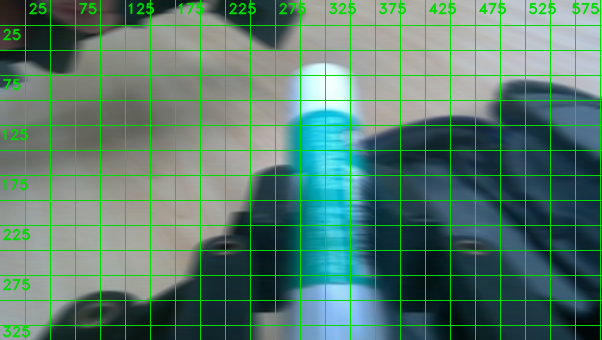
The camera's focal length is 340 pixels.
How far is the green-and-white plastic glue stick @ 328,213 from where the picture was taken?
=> Roughly 8.1 cm.
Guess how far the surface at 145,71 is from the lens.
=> 29.1 cm or so.
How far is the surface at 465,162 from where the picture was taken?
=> It's 19.4 cm away.
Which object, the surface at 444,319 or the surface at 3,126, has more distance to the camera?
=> The surface at 3,126 is more distant.
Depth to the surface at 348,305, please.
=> It's 6.8 cm away.
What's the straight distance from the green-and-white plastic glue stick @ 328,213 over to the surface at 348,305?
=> It's about 2.2 cm.
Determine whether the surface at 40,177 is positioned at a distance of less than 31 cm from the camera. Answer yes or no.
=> Yes.
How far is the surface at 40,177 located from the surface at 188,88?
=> Best guess: 12.0 cm.
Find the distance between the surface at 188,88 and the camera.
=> Roughly 27.2 cm from the viewpoint.
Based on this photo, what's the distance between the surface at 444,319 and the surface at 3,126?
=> approx 32.2 cm
